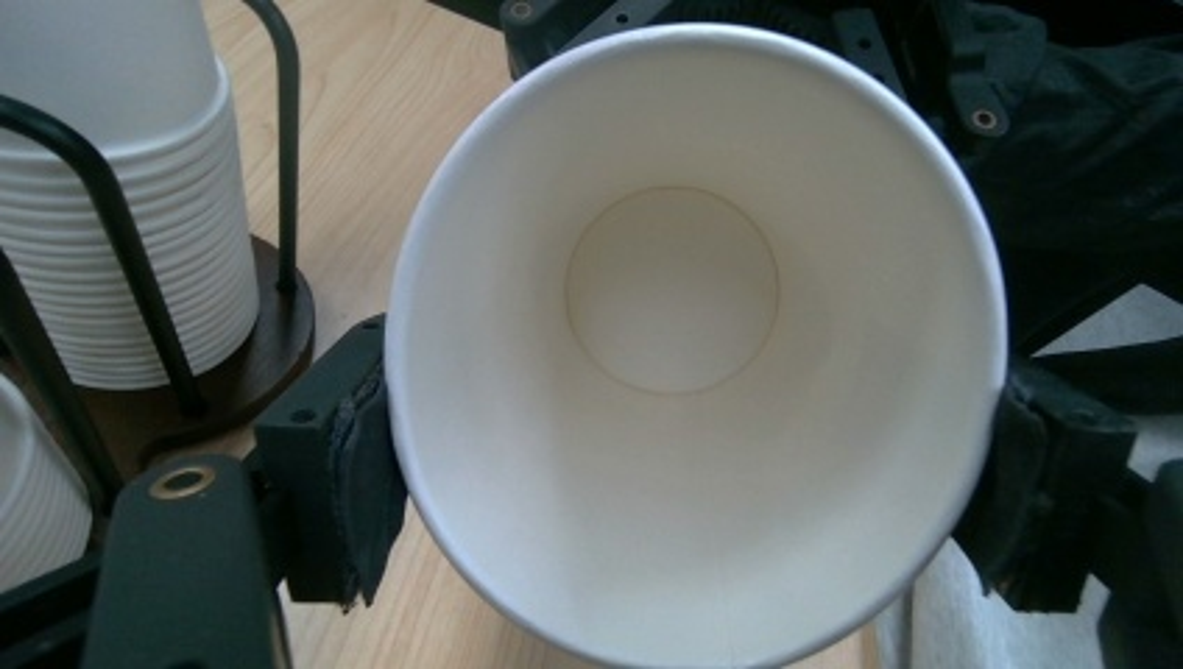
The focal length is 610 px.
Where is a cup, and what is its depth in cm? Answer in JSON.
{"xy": [698, 458], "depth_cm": 11.4}
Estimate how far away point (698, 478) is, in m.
0.108
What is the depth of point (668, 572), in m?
0.090
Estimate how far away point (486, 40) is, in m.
0.466
